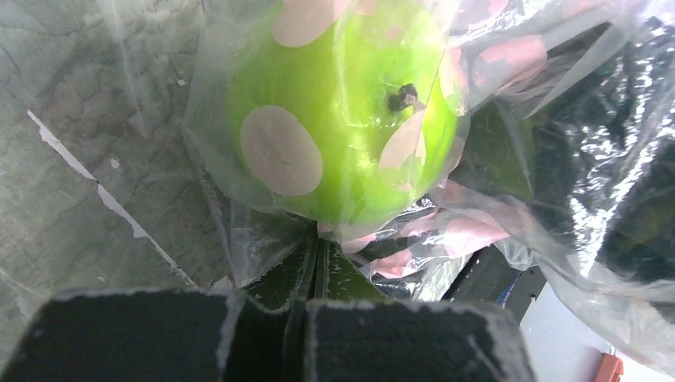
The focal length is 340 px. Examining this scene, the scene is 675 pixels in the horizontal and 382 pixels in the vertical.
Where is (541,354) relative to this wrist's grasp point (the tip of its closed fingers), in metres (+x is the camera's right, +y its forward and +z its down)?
(0.239, 0.237, 0.166)

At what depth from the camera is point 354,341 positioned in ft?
0.10

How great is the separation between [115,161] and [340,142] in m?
0.08

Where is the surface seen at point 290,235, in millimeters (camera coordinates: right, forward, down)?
(-20, 148, 18)

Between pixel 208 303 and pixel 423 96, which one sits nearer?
pixel 208 303

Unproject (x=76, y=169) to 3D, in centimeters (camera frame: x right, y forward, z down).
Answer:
(-8.2, 10.8, -0.7)

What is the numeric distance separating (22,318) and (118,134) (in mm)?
63

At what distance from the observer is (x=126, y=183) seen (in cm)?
11.7

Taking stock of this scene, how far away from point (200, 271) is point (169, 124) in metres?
0.06

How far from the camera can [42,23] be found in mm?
99

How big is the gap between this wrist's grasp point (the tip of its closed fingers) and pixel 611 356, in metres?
0.68

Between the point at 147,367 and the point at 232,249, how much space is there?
0.387 feet

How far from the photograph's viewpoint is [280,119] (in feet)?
0.32

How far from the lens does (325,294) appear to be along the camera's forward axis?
0.08 metres

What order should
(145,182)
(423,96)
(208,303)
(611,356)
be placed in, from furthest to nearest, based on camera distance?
(611,356) > (145,182) > (423,96) > (208,303)

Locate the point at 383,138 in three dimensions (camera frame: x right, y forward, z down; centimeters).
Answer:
(1.3, 9.6, -1.5)

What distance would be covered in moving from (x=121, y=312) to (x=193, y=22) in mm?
121

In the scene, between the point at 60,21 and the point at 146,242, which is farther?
the point at 146,242

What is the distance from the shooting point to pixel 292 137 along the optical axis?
0.317 ft

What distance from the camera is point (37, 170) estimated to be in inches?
4.01

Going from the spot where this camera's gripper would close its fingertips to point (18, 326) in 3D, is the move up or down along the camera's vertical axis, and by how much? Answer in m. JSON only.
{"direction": "down", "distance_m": 0.023}

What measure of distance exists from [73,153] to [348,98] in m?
0.09

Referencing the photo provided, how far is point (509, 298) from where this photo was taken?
0.31m

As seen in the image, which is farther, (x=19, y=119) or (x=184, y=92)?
(x=184, y=92)

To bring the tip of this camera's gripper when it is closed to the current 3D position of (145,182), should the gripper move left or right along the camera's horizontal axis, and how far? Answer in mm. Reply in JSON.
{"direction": "left", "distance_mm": 61}

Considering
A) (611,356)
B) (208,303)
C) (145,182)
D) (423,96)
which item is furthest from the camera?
(611,356)

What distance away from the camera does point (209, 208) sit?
5.33 inches
